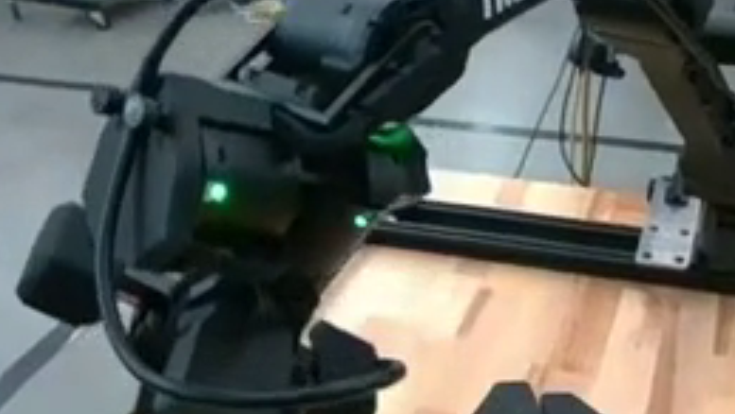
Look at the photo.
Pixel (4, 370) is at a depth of 2.2 m.
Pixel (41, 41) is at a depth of 4.0 m.
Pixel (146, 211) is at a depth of 0.4 m.
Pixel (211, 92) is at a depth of 0.4 m.
